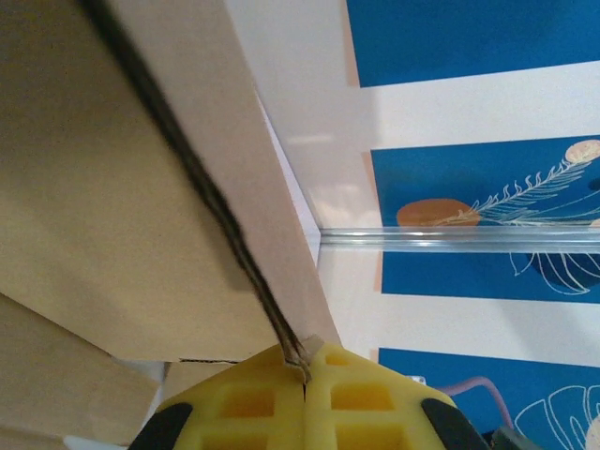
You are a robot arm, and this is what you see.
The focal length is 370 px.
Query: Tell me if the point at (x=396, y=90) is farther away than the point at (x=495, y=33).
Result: Yes.
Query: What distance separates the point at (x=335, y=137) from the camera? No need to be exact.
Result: About 23 in.
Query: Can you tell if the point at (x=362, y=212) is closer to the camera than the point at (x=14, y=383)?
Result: No.
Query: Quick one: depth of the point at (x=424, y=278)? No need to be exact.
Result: About 30 in.
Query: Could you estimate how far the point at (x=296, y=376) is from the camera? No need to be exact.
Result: About 3 in.
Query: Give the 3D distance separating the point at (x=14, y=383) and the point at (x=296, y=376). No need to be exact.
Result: About 8 in.
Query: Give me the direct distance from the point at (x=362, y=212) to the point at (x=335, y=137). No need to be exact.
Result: About 9 in.
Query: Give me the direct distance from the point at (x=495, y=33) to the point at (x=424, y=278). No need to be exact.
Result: About 19 in.
